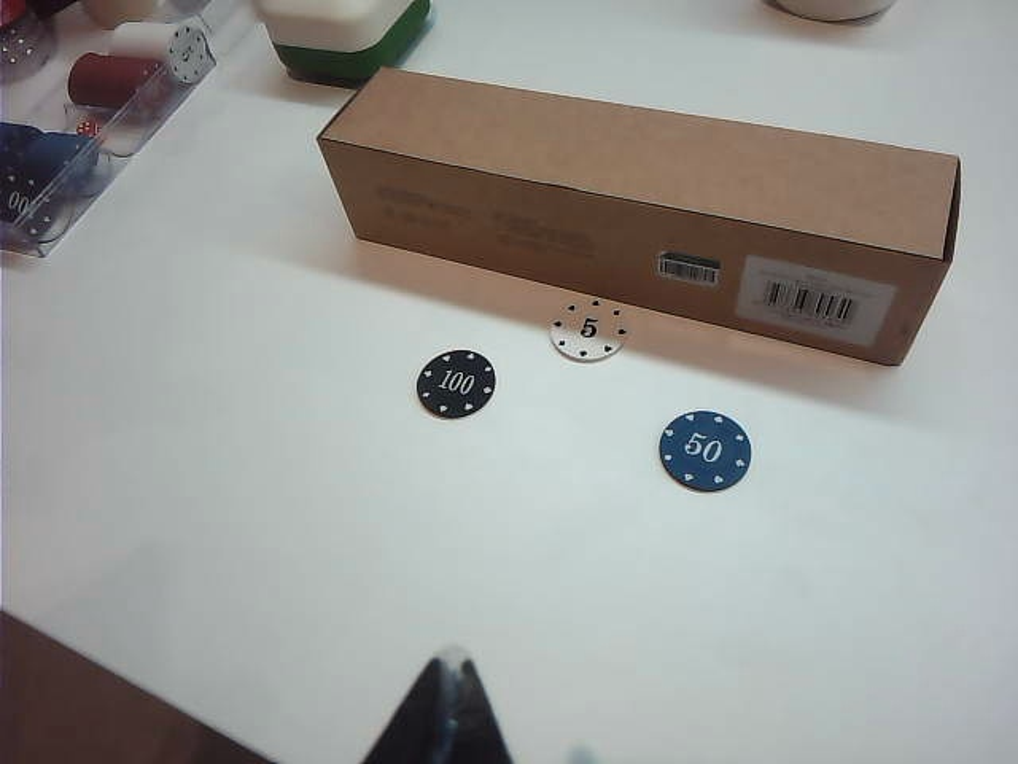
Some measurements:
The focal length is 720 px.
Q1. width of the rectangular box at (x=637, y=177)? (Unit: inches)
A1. 3.6

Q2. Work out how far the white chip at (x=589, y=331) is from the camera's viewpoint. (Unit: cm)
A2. 35.6

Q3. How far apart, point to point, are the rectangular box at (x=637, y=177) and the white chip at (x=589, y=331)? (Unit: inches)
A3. 3.0

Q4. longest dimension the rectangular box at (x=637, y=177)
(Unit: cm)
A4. 28.9

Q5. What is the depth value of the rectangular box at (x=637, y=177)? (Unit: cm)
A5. 32.0

